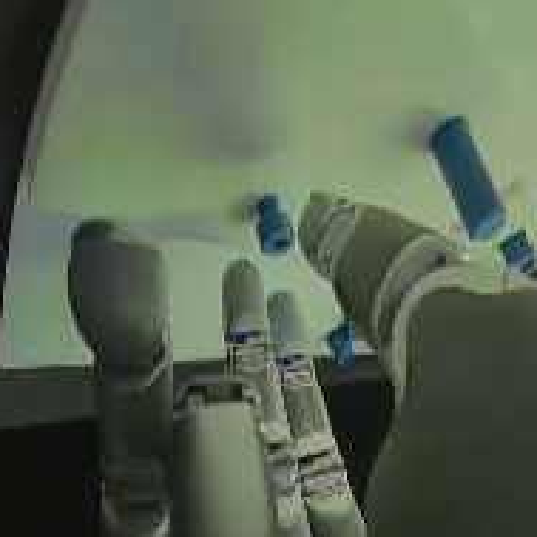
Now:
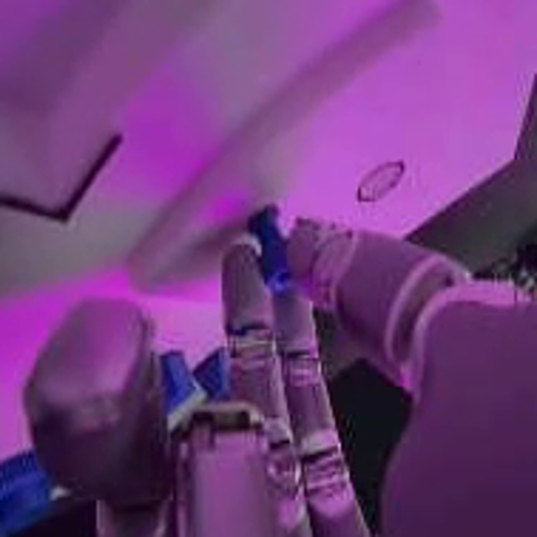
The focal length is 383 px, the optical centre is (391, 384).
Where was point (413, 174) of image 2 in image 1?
out of view
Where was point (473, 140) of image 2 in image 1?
out of view
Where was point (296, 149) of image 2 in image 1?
out of view
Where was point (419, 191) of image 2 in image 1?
out of view
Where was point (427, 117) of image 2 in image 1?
out of view
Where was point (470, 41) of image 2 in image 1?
out of view
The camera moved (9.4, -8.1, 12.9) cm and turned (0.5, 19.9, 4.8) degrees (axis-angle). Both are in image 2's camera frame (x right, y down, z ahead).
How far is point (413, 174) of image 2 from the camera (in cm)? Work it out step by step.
In image 1: out of view, so can't triangulate
Depth by eye ≈ 16.6 cm
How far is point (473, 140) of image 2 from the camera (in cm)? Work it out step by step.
In image 1: out of view, so can't triangulate
Depth by eye ≈ 17.3 cm
